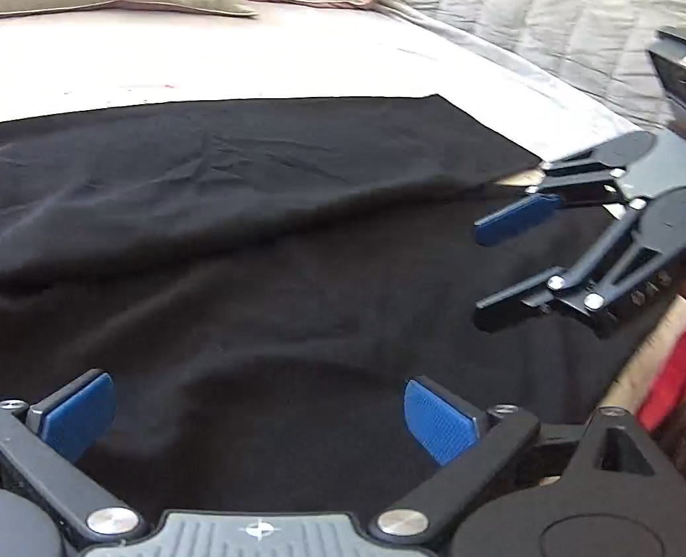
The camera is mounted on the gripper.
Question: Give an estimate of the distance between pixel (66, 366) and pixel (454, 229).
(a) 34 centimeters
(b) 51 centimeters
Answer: (a) 34 centimeters

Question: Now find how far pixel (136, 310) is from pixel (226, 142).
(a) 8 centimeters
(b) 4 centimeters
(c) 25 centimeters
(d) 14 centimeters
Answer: (c) 25 centimeters

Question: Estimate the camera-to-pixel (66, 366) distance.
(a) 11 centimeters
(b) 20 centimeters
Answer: (b) 20 centimeters

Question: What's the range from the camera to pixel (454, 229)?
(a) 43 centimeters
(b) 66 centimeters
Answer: (a) 43 centimeters

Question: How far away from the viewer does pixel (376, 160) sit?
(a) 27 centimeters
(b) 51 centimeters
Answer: (b) 51 centimeters

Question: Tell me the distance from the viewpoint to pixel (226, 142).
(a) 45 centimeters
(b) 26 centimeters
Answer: (a) 45 centimeters

